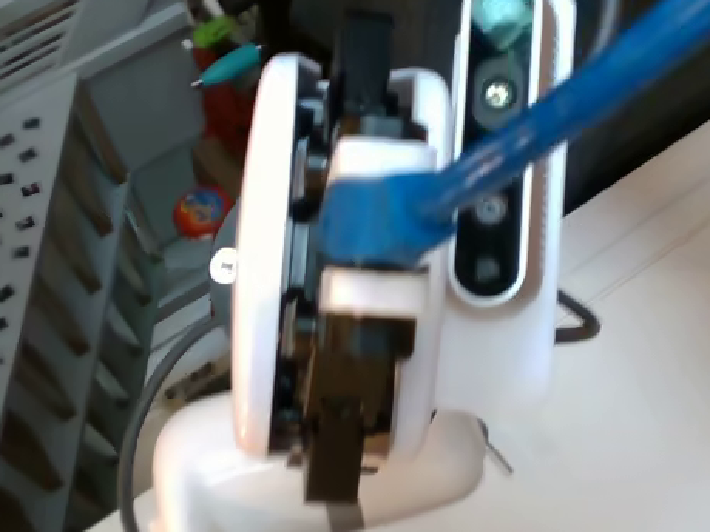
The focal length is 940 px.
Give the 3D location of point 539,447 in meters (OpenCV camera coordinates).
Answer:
(0.293, 0.290, 1.477)

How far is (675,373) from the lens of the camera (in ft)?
4.989

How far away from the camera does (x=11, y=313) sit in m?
3.230

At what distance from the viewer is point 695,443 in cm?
145.6

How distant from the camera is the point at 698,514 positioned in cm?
139.9

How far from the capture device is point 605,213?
1.670 meters

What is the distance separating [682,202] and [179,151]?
2943 millimetres

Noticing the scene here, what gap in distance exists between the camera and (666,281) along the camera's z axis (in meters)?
1.612

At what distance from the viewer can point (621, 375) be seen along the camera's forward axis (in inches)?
59.90

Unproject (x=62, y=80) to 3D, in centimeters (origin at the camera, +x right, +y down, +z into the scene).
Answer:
(-110.9, -70.2, 367.6)

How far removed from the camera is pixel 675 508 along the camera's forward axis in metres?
1.409

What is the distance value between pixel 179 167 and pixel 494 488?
308.0cm

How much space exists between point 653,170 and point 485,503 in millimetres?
705

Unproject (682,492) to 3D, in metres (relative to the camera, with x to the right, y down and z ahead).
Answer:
(0.503, 0.348, 1.419)

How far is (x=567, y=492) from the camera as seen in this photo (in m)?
1.442
